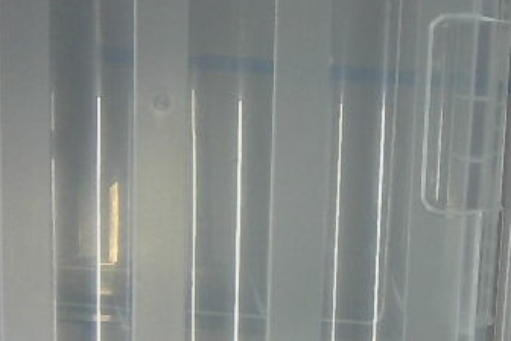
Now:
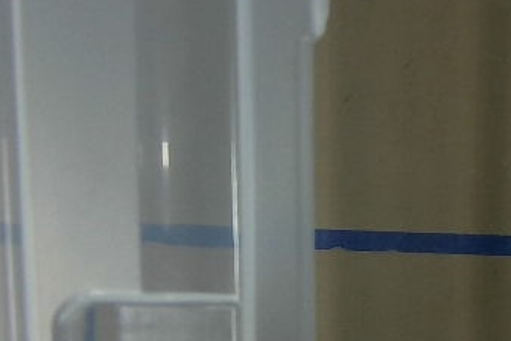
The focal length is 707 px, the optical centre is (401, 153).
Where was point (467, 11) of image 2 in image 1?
out of view
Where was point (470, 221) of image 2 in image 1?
out of view
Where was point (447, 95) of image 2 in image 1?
out of view
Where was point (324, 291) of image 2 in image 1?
out of view
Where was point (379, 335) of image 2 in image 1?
out of view
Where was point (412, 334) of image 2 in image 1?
out of view
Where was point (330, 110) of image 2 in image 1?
out of view
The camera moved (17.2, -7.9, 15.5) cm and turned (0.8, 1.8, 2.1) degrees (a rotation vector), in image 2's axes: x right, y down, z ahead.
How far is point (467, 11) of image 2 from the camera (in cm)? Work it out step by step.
Match in image 1: out of view, so can't triangulate
Depth by eye ≈ 32.1 cm
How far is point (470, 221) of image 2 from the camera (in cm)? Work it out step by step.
Match in image 1: out of view, so can't triangulate
Depth by eye ≈ 33.2 cm
